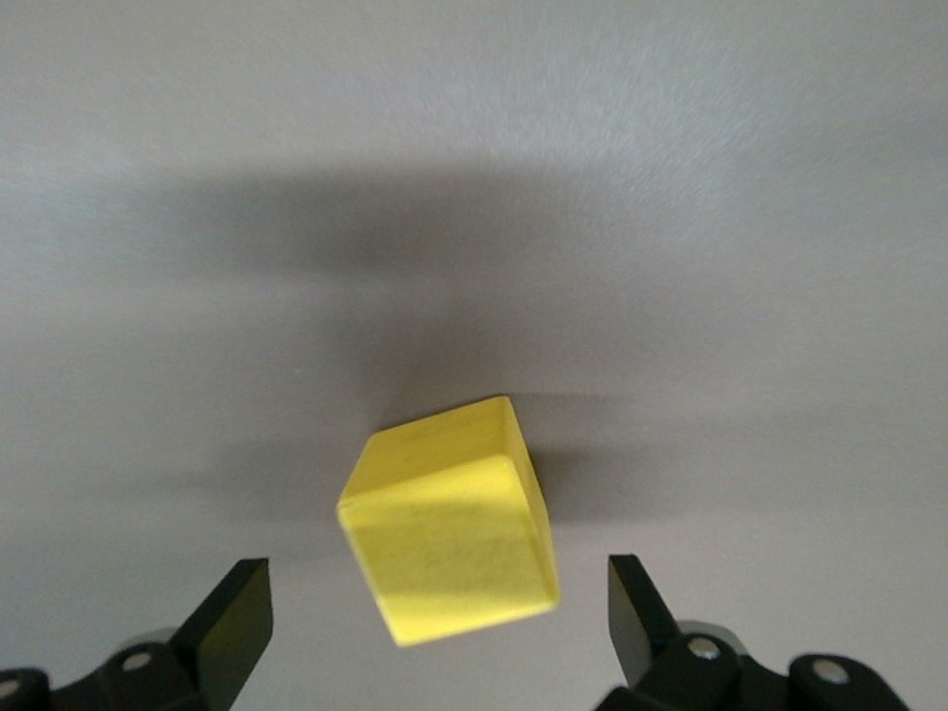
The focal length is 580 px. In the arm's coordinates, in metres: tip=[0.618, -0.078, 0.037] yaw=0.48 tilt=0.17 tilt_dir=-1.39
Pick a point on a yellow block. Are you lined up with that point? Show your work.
Yellow block: at (452, 541)
Spot straight below the gripper: (439, 566)
Error right in the image ≈ 0.004 m
Error up in the image ≈ 0.012 m
Image right, in the arm's axes = (cos(yaw), sin(yaw)) = (cos(0.48), sin(0.48)) = (0.887, 0.462)
Image up, in the arm's axes = (-sin(yaw), cos(yaw)) = (-0.462, 0.887)
Move = error right · image right + error up · image up = 0.004 · (0.887, 0.462) + 0.012 · (-0.462, 0.887) = (-0.002, 0.012) m
Target = tip + move = (0.618, -0.078) + (-0.002, 0.012) = (0.616, -0.066) m
Distance to move = √((-0.002)² + 0.012²) = 0.012 m
Lined up (within 0.02 m)? 0.012 < 0.02, so yes
